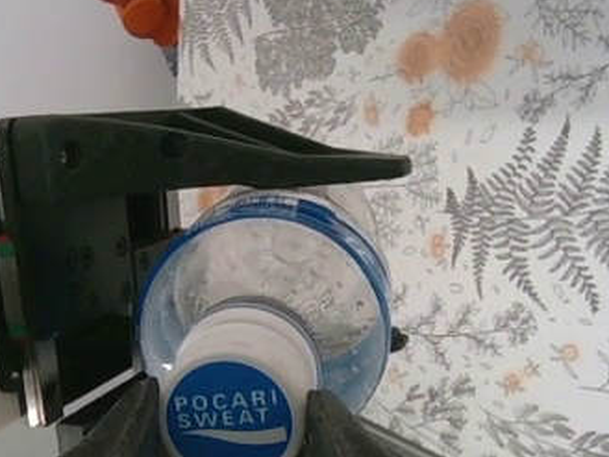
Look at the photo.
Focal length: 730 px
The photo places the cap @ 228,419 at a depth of 13 cm.
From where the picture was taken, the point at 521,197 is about 42 cm away.
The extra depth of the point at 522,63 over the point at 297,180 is 19 cm.
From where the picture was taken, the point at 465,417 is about 45 cm away.
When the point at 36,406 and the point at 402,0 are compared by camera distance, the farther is the point at 402,0.
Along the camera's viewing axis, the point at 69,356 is 21 cm out.
